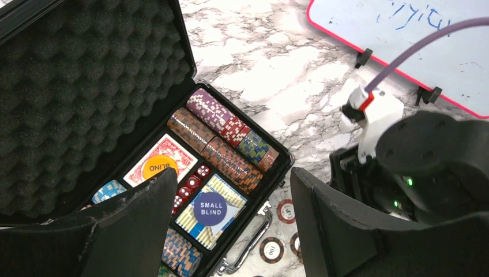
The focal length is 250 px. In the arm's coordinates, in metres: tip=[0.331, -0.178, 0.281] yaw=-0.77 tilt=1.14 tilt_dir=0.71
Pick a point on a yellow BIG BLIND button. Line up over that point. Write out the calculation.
Yellow BIG BLIND button: at (160, 161)
Where the gripper would land: (210, 194)
Gap right in the picture ≈ -0.074 m
Gap up in the picture ≈ 0.046 m
Picture right, in the arm's axes = (cos(yaw), sin(yaw)) = (cos(-0.77), sin(-0.77)) = (0.718, -0.696)
Picture up, in the arm's axes = (-sin(yaw), cos(yaw)) = (0.696, 0.718)
Move = gap right * picture right + gap up * picture up = -0.074 * (0.718, -0.696) + 0.046 * (0.696, 0.718) = (-0.021, 0.085) m
New position = tip + move = (0.331, -0.178) + (-0.021, 0.085) = (0.310, -0.093) m
Length of the move = sqrt((-0.021)^2 + 0.085^2) = 0.088 m
Lined up before moving (within 0.02 m)? 0.088 >= 0.02, so no
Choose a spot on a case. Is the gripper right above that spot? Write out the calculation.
Case: at (97, 63)
Where the gripper would land: (210, 194)
Gap right in the picture ≈ -0.125 m
Gap up in the picture ≈ 0.122 m
Picture right, in the arm's axes = (cos(yaw), sin(yaw)) = (cos(-0.77), sin(-0.77)) = (0.718, -0.696)
Picture up, in the arm's axes = (-sin(yaw), cos(yaw)) = (0.696, 0.718)
Move = gap right * picture right + gap up * picture up = -0.125 * (0.718, -0.696) + 0.122 * (0.696, 0.718) = (-0.005, 0.175) m
New position = tip + move = (0.331, -0.178) + (-0.005, 0.175) = (0.326, -0.003) m
Length of the move = sqrt((-0.005)^2 + 0.175^2) = 0.175 m
Lined up (within 0.02 m)? 0.175 >= 0.02, so no
